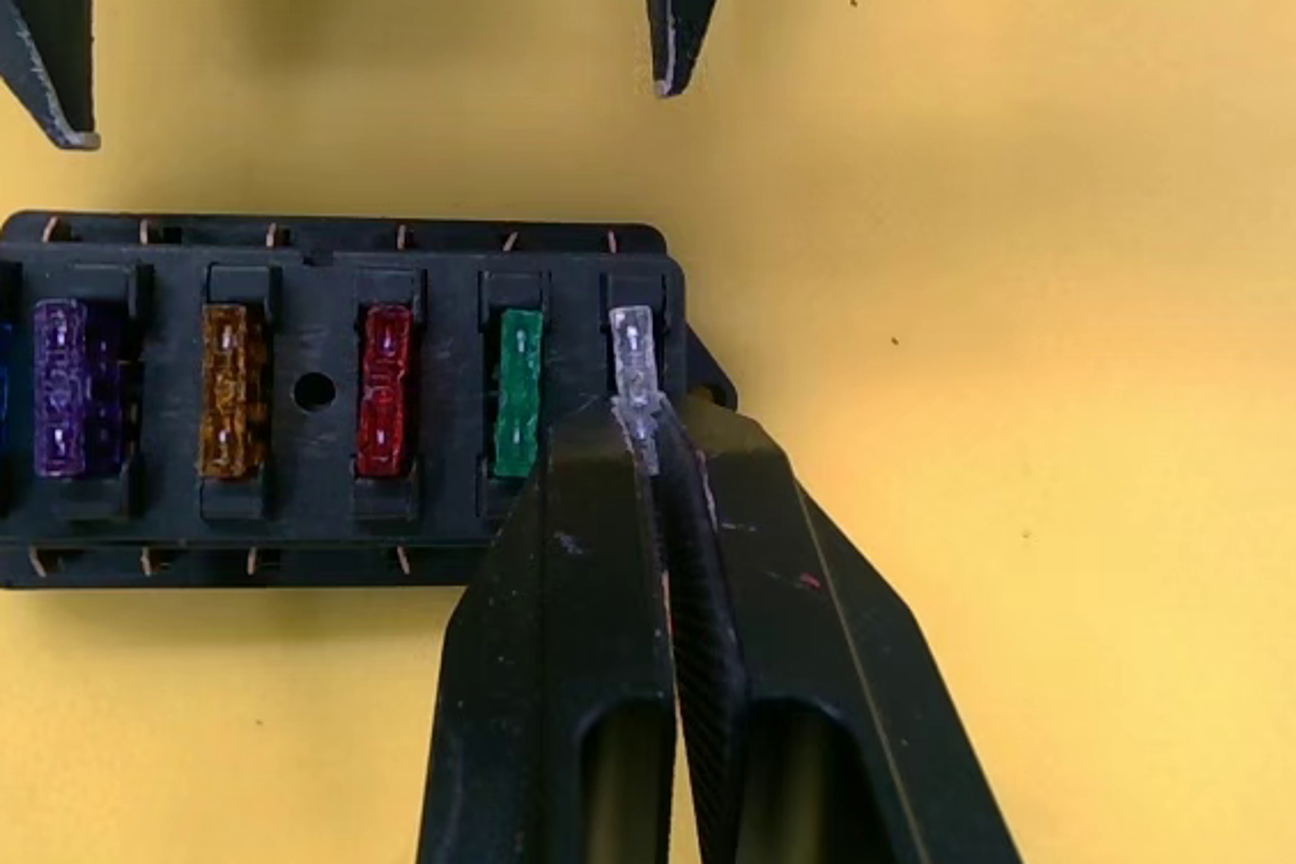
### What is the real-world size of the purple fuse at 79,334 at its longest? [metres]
about 0.021 metres

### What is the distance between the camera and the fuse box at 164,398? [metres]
about 0.111 metres

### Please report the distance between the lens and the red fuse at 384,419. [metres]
about 0.107 metres

